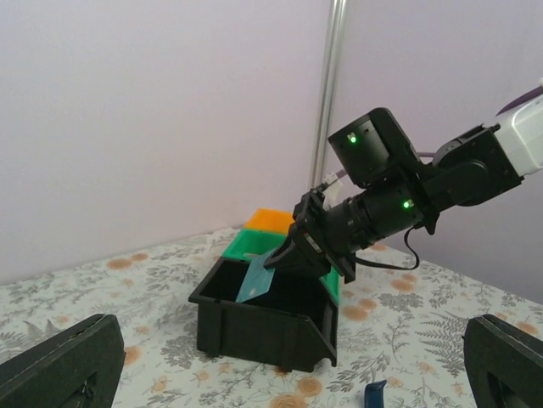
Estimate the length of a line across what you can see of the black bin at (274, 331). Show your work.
Real span: about 19.1 cm
Opposite edges: (190, 301), (336, 329)
Apparent span = sqrt((336 - 190)^2 + (329 - 301)^2) = 149 px
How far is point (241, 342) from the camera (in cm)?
43.7
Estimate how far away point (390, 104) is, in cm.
86.2
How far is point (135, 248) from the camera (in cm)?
69.6
